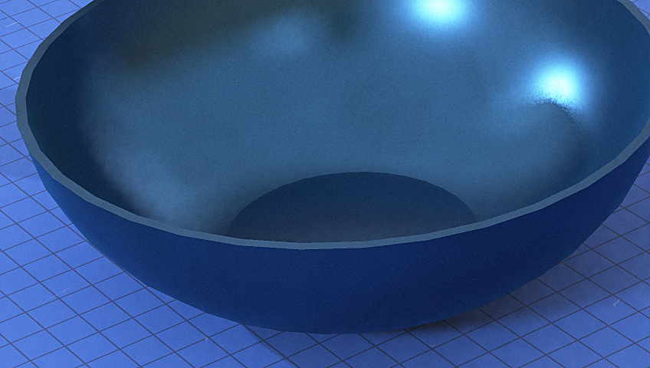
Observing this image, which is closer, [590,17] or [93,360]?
[93,360]

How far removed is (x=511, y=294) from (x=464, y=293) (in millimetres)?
61

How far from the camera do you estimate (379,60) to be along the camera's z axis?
814 millimetres

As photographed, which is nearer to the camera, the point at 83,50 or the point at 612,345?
the point at 612,345

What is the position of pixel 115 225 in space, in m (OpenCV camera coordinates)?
(-0.054, 0.011, 0.681)

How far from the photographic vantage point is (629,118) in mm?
749

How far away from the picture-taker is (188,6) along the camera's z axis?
80.4cm

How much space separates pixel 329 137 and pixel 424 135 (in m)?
0.029

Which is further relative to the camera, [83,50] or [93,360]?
[83,50]

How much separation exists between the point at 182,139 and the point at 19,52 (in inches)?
4.43

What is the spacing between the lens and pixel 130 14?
0.791 m

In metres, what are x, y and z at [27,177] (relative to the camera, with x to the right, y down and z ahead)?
(-0.092, -0.002, 0.810)

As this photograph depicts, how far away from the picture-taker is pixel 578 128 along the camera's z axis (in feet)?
2.532

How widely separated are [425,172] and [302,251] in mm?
140

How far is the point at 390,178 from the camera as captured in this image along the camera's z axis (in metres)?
0.790

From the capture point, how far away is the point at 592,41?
777 millimetres

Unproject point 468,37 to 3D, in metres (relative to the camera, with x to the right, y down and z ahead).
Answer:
(0.044, -0.045, 0.807)

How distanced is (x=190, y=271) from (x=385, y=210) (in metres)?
0.113

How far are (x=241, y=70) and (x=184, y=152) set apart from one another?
3.6cm

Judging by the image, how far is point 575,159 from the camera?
2.509ft

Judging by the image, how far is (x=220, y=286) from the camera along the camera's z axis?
2.221ft
